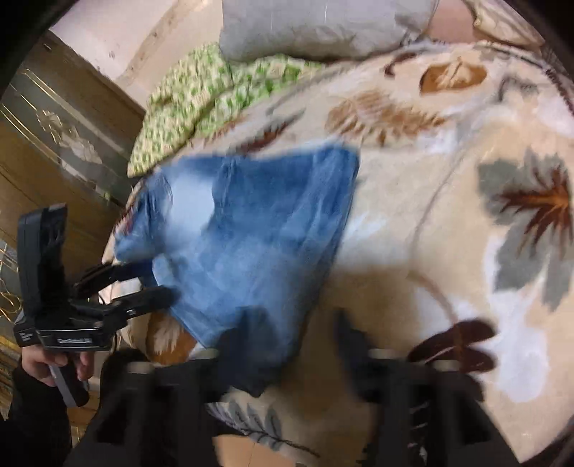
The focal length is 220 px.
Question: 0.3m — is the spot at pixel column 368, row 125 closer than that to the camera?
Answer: Yes

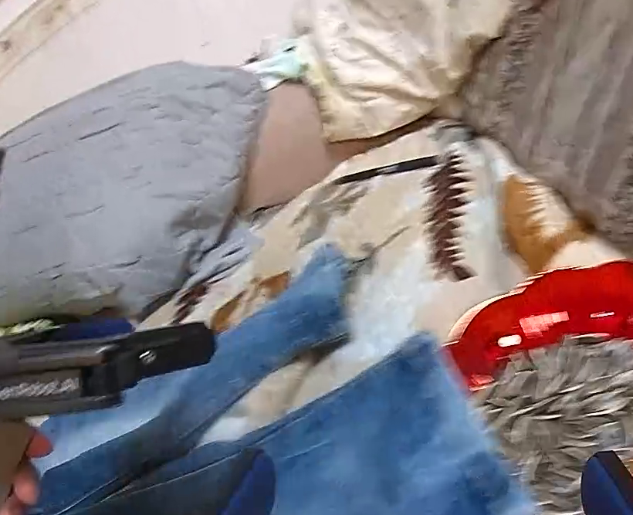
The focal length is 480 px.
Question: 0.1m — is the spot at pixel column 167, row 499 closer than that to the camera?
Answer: No

